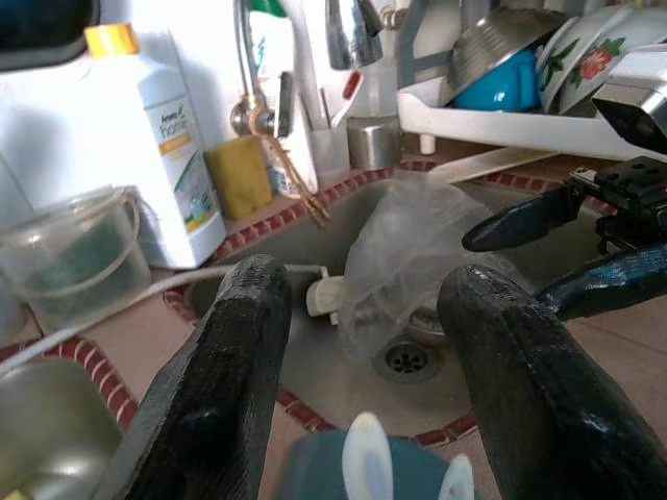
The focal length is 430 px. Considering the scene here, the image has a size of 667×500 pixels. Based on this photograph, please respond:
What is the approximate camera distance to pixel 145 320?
37.2cm

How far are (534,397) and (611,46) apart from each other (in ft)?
1.942

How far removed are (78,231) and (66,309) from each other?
0.067 m

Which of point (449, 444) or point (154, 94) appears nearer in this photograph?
point (449, 444)

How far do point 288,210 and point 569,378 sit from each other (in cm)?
49.9

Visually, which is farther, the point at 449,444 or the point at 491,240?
the point at 491,240

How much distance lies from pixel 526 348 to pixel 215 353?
4.9cm

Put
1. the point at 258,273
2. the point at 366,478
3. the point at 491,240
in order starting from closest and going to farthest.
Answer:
1. the point at 258,273
2. the point at 366,478
3. the point at 491,240

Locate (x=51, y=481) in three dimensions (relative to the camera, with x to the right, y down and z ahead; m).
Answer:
(-0.271, 0.223, 0.395)

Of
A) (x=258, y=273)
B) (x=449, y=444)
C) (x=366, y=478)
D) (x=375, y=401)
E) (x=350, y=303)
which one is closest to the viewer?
(x=258, y=273)

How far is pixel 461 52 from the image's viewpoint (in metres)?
0.619

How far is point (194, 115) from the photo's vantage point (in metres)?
0.493

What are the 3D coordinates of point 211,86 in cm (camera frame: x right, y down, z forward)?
(-15.0, -19.2, 49.8)

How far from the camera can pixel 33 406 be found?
1.192 ft

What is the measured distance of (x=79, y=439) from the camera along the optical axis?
1.275 ft

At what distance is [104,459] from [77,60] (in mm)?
382

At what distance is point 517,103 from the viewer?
605 mm

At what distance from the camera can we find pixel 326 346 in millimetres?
546

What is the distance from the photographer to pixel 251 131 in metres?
0.525

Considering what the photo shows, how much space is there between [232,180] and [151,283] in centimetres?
16.6

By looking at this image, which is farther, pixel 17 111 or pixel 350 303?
pixel 350 303

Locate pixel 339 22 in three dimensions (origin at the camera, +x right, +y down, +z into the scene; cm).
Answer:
(0.3, -20.2, 37.2)

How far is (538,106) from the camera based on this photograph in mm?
600
